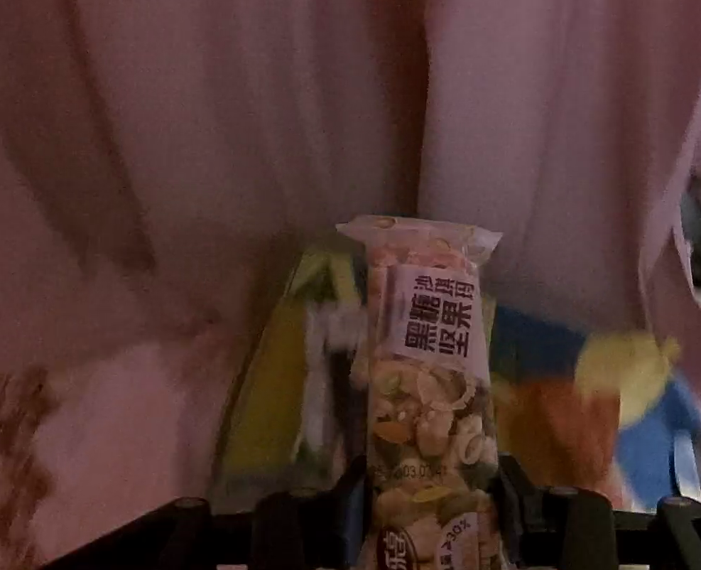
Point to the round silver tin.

Not in view.

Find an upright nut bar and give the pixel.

<428, 389>

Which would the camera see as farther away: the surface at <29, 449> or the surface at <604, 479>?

The surface at <604, 479>.

